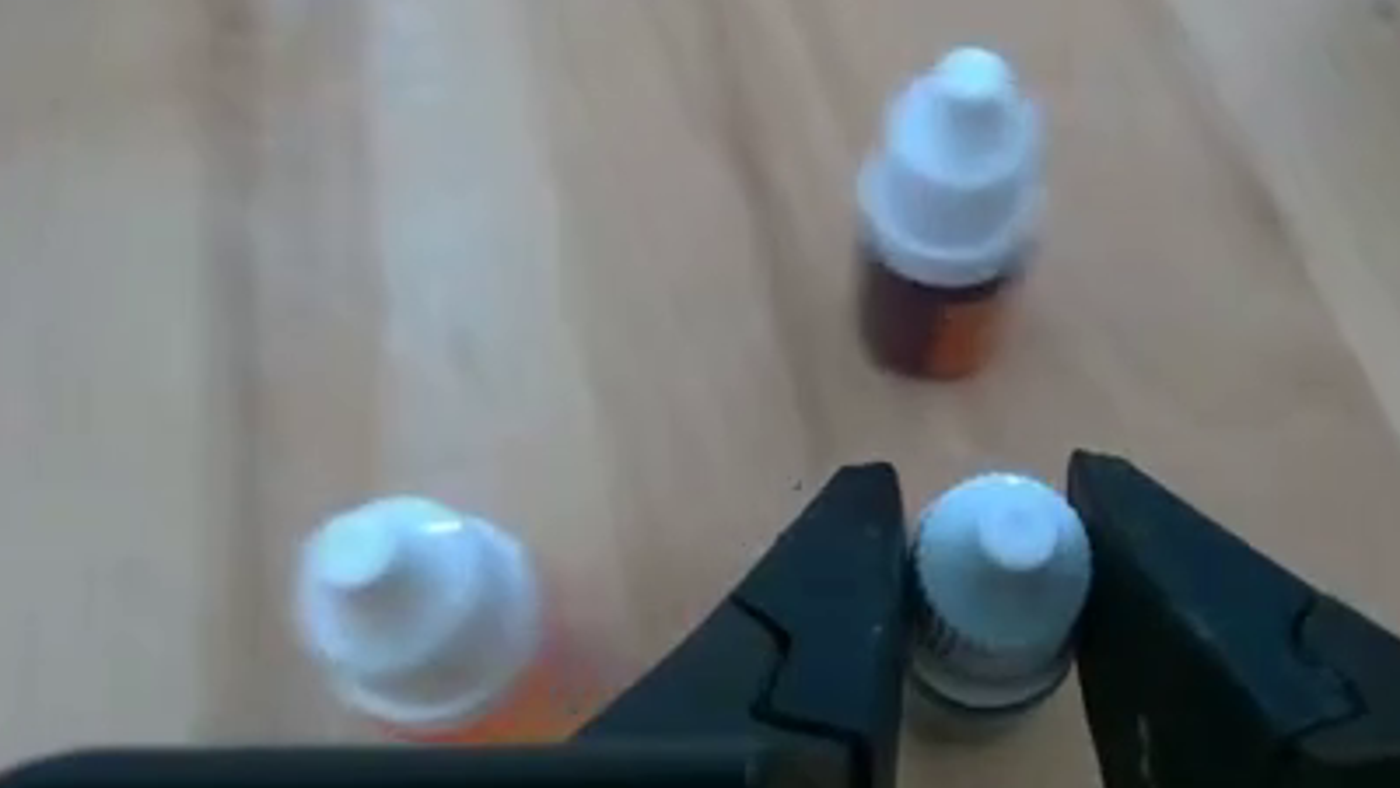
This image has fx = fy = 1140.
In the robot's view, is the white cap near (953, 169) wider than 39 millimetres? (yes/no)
No.
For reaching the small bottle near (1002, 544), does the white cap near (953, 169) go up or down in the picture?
Down.
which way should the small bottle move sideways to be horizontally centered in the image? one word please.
Left.
